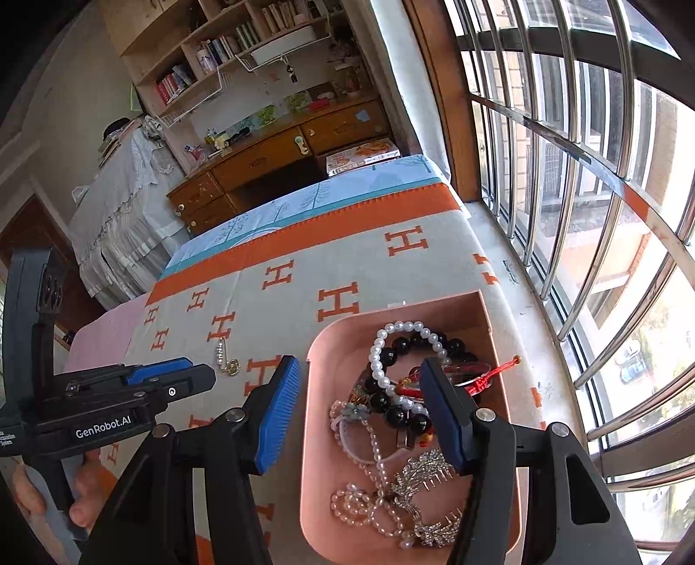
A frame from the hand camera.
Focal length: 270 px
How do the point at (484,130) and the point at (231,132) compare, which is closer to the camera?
the point at (484,130)
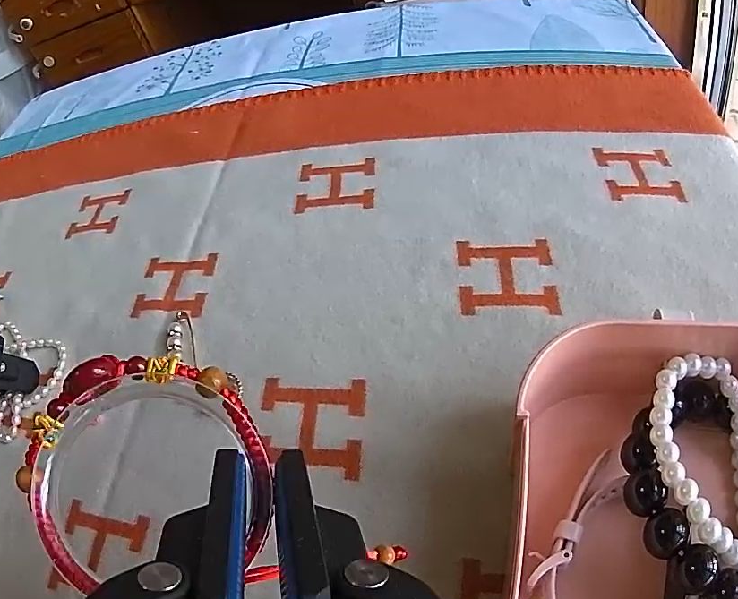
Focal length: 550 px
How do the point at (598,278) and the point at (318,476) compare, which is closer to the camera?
the point at (318,476)
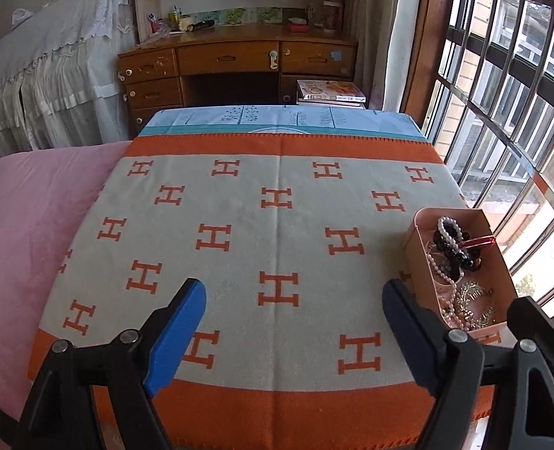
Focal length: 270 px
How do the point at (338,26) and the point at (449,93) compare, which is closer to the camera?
the point at (449,93)
